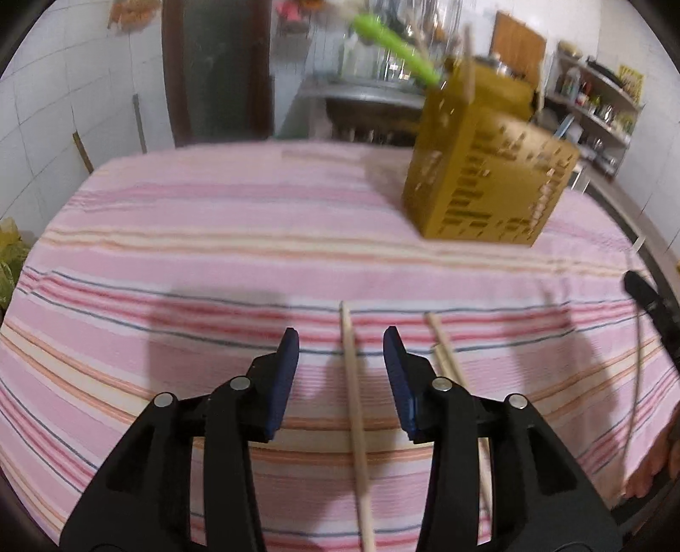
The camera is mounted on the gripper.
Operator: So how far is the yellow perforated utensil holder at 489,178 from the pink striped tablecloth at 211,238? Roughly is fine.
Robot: Around 23 cm
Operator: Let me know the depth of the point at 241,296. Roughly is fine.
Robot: Around 17 cm
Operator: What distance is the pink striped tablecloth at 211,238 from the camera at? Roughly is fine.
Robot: Around 20 cm
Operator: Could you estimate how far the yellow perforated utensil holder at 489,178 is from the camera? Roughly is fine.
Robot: Around 18 cm
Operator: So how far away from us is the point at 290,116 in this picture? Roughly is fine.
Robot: Around 127 cm
